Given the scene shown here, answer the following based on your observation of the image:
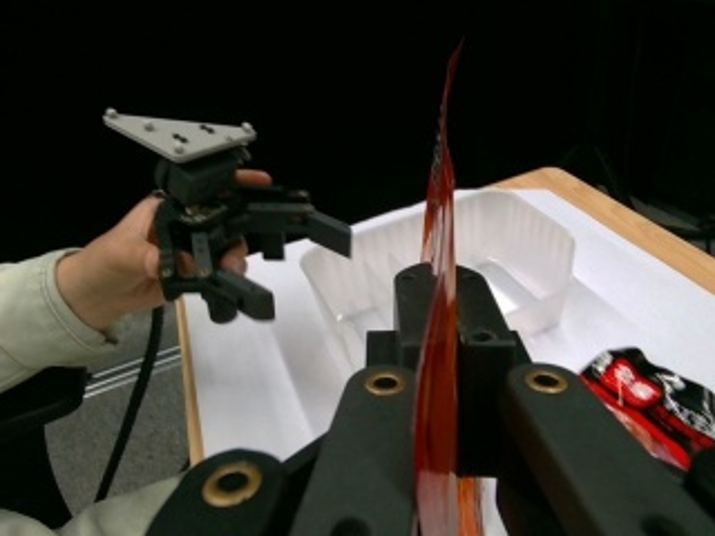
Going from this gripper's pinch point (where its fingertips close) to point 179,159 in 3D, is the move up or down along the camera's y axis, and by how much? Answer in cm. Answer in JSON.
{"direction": "up", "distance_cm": 7.6}

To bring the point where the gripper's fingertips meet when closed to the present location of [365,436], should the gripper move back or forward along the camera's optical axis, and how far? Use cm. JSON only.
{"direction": "back", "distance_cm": 5.1}

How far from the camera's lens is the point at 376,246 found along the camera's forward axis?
1.641 feet

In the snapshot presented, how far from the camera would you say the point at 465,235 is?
534 mm

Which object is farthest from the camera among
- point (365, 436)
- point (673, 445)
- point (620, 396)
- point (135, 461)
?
point (135, 461)

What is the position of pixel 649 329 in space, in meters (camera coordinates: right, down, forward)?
(0.280, 0.059, 0.444)

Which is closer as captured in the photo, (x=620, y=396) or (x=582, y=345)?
(x=620, y=396)

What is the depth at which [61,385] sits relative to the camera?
492mm

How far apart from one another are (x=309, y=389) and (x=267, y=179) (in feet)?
0.648

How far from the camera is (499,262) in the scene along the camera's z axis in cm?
55.7

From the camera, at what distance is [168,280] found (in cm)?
30.1

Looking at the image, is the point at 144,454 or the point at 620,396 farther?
the point at 144,454

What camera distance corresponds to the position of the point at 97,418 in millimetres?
1405

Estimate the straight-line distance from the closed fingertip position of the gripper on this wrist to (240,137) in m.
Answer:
0.274

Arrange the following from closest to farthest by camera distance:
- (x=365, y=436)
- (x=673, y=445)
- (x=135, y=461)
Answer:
(x=365, y=436) < (x=673, y=445) < (x=135, y=461)

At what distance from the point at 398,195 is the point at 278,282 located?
1024 mm

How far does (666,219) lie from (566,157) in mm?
433

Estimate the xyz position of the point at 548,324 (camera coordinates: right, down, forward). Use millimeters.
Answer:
(188, 56, 463)

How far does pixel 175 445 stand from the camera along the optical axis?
50.83 inches

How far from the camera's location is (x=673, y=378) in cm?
37.4

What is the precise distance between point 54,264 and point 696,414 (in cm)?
50.8

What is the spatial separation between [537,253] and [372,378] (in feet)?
1.488

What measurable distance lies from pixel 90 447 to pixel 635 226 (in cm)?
139.4

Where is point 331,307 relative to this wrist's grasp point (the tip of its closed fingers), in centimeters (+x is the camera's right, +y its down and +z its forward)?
(-4.4, 3.5, 40.6)

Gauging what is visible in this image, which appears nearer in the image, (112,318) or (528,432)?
(528,432)

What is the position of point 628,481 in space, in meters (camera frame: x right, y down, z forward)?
(0.029, 0.023, 0.050)

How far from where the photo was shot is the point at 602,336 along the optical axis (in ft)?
1.471
